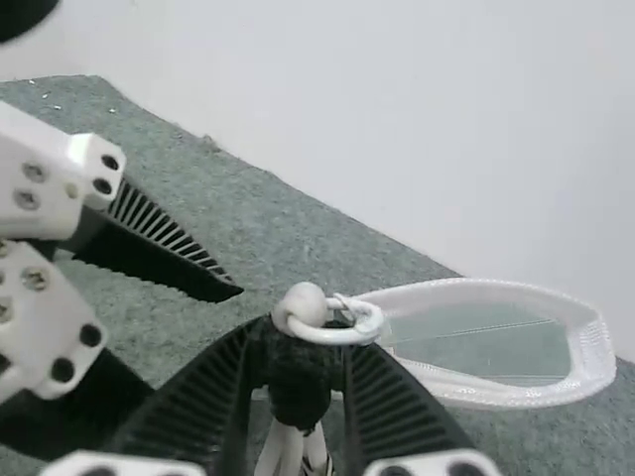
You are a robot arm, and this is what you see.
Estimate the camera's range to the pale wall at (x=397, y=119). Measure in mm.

The camera is 498 millimetres from the pale wall at (x=397, y=119).

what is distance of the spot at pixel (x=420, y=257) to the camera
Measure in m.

It's roughly 0.530 metres from the lens.

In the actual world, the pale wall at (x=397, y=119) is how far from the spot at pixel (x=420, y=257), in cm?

Approximately 16.1 centimetres.

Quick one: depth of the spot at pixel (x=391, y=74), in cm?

48.3 centimetres or so.

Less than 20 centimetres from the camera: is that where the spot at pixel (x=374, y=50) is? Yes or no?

No

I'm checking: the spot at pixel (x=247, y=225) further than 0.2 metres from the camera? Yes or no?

Yes

